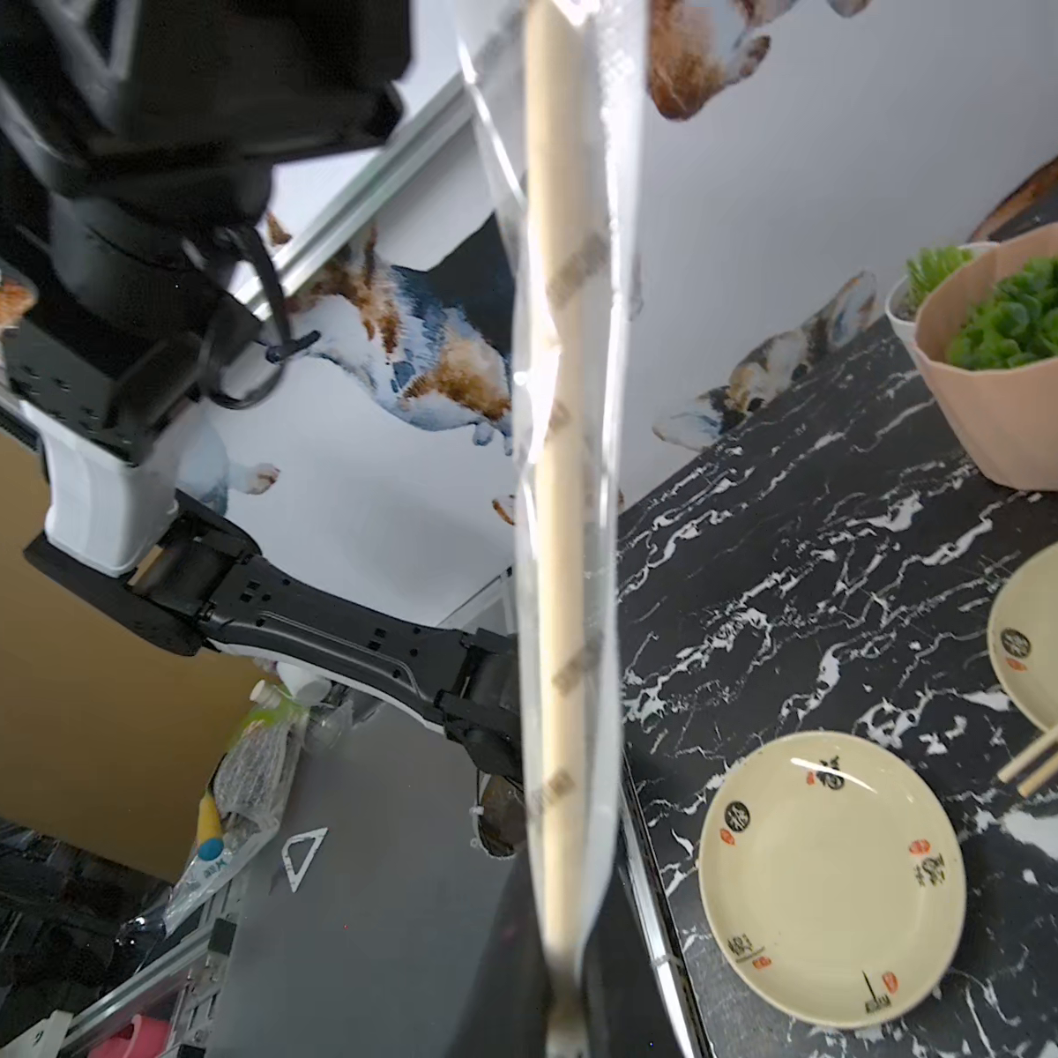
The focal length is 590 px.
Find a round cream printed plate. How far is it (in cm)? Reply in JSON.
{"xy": [829, 857], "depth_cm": 35.8}
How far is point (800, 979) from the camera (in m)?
0.325
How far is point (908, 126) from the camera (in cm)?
59.3
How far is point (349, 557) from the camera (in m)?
0.738
